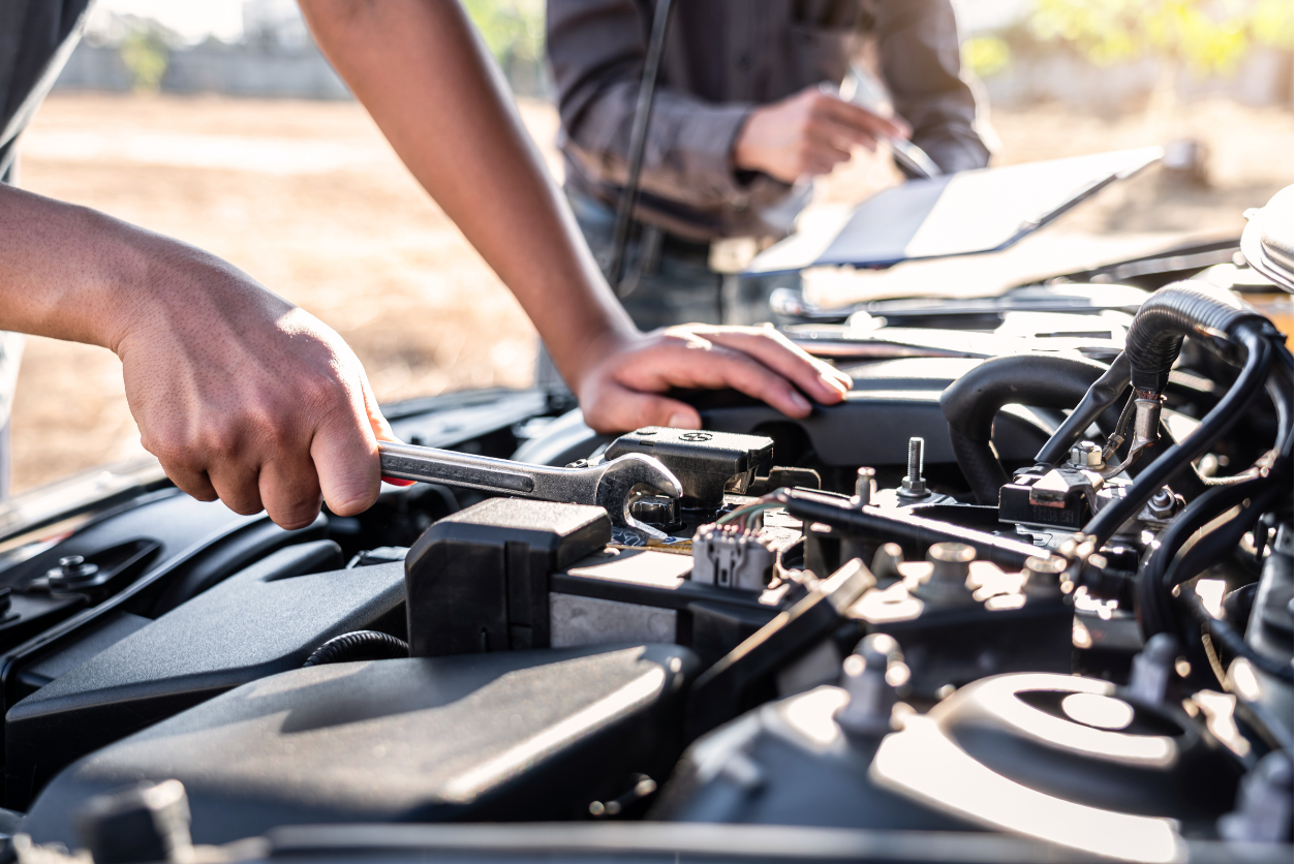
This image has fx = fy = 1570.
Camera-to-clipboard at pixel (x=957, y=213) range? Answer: about 131.5 cm
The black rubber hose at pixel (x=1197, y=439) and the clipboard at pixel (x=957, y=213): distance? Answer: about 65.4 cm
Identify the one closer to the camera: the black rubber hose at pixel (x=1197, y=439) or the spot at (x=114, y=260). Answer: the black rubber hose at pixel (x=1197, y=439)
